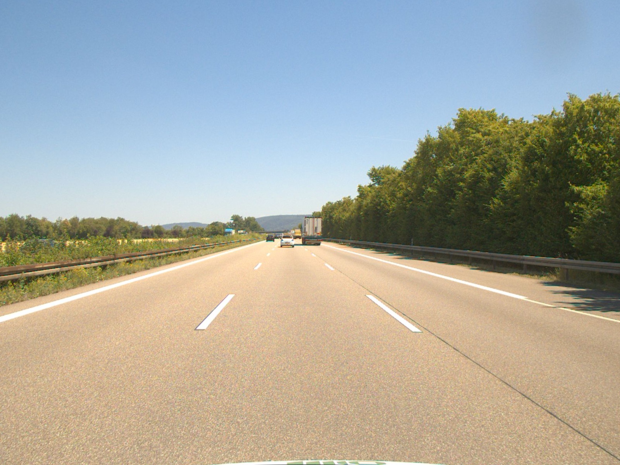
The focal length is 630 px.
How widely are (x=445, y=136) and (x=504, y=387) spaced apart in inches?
1756

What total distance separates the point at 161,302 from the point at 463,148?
1226 inches

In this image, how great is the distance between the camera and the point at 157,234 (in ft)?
128

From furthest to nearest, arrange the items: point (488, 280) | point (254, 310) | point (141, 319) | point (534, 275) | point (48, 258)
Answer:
point (534, 275), point (488, 280), point (48, 258), point (254, 310), point (141, 319)

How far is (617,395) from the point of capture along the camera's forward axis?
6.12m

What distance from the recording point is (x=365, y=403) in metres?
5.69

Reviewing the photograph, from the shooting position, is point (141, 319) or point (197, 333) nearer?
point (197, 333)

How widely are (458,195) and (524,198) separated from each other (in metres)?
9.07

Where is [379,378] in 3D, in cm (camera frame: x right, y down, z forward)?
(74, 149, 670)

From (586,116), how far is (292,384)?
24.4 metres

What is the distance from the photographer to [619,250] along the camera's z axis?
20224 millimetres

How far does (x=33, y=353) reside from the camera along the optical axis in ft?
26.1

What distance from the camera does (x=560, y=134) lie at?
27352mm

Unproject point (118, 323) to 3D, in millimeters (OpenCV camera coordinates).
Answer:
(-3215, 1458, 10480)

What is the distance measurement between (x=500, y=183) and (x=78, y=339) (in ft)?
95.3

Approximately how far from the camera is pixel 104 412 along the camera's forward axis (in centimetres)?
530

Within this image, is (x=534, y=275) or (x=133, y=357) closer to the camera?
(x=133, y=357)

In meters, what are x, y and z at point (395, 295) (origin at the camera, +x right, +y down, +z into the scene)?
(2.18, 1.53, 15.90)

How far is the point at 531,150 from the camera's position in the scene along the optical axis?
29.5 m

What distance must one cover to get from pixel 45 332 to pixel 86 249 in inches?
469

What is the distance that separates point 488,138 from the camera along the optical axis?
39.4 meters

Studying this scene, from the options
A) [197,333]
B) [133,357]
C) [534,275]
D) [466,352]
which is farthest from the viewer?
[534,275]

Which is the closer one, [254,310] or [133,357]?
[133,357]
